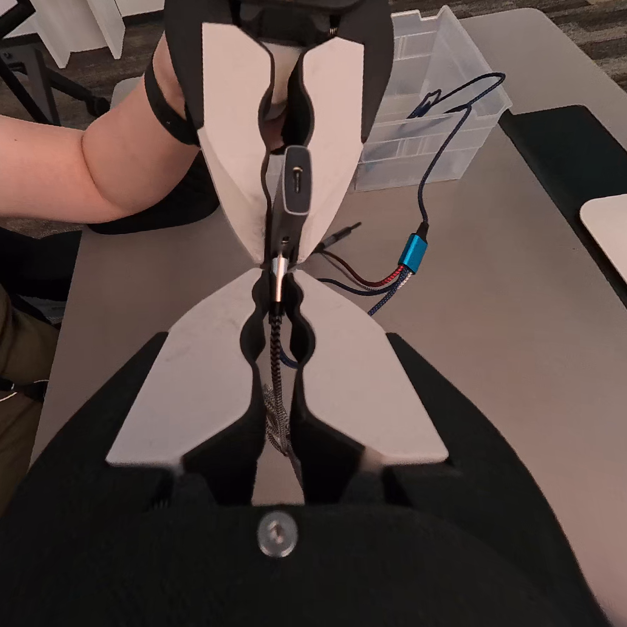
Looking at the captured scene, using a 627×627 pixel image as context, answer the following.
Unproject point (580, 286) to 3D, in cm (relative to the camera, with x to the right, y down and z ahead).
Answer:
(26.5, -2.9, 37.0)

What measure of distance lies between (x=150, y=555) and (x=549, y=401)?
0.36 meters

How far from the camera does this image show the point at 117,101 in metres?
0.54

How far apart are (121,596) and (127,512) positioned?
0.01m

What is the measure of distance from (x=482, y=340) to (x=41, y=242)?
685 mm

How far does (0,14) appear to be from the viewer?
0.56 meters

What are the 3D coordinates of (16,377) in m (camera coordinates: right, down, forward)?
(-0.330, 0.070, 0.353)

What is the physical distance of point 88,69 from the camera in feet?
6.29

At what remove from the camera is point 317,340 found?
9.4 cm

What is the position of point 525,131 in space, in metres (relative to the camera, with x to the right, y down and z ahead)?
(0.279, -0.246, 0.472)

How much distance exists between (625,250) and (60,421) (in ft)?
1.95

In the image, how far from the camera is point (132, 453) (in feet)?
0.21

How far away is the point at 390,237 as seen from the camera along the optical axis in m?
0.40

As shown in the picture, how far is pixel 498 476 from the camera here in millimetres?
67

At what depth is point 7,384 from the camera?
1.072ft

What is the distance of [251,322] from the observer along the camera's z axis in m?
0.10

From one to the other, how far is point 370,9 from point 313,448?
170 mm

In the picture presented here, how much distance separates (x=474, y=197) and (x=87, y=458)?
463 millimetres
